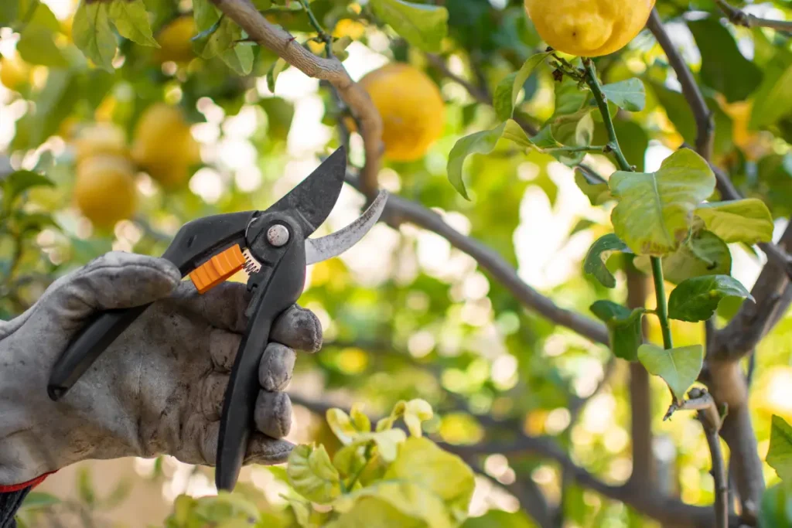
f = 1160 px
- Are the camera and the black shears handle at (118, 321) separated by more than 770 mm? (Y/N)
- N
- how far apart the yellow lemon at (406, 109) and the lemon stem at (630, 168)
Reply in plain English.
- About 351 mm, straight-line.
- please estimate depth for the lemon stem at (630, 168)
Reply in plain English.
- 603 mm or so.
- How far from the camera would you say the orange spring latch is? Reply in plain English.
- 598 mm from the camera.
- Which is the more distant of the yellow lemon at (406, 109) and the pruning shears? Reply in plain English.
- The yellow lemon, I'd say.
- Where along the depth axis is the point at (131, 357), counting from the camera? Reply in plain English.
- The camera is 633 mm from the point at (131, 357).
